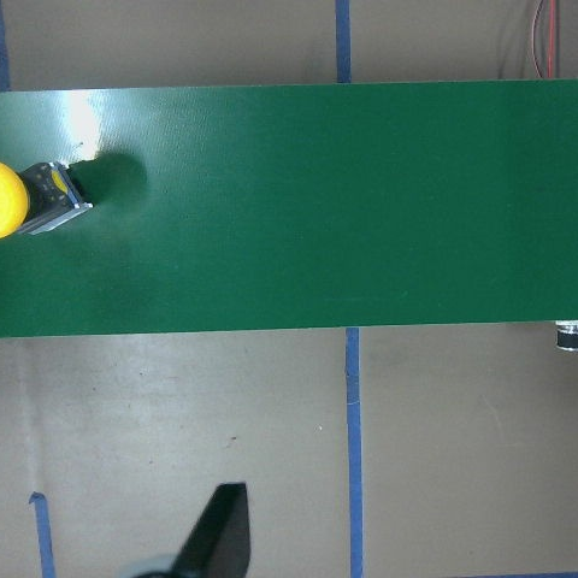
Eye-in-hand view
If I'm the end effector, what's the offset to the yellow cap from my fingertips?
Answer: Left by 7.9 inches, up by 3.7 inches, forward by 5.3 inches.
